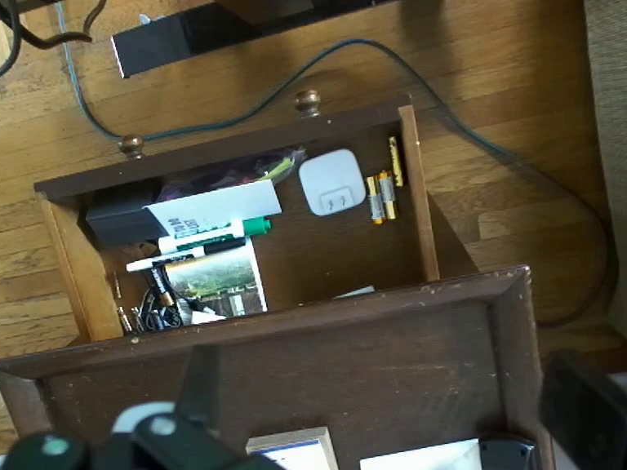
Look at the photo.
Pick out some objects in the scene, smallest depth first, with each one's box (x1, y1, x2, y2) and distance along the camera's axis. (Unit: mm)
yellow battery: [378, 171, 397, 220], 592 mm
white paper: [146, 180, 282, 236], 608 mm
green marker: [158, 217, 271, 254], 628 mm
brown wooden drawer: [35, 96, 475, 341], 642 mm
landscape photo card: [166, 239, 267, 318], 660 mm

